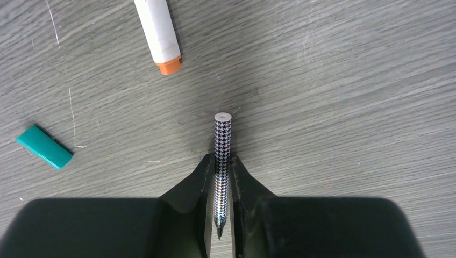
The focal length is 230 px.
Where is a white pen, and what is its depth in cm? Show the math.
Pixel: (158, 29)
Endpoints: (146, 39), (174, 30)
Size in pixels = sqrt((174 - 146)^2 + (39 - 30)^2) = 29 px
Physical size ≈ 1.3 cm
Depth = focal length * physical size / size in pixels = 230 * 1.3 / 29 = 10.3 cm
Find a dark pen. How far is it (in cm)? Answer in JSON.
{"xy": [222, 142], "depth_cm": 13.3}
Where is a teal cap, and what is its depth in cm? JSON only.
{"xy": [44, 146], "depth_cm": 14.4}
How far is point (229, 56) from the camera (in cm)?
11.2
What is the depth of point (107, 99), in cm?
13.1
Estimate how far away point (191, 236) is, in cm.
6.5
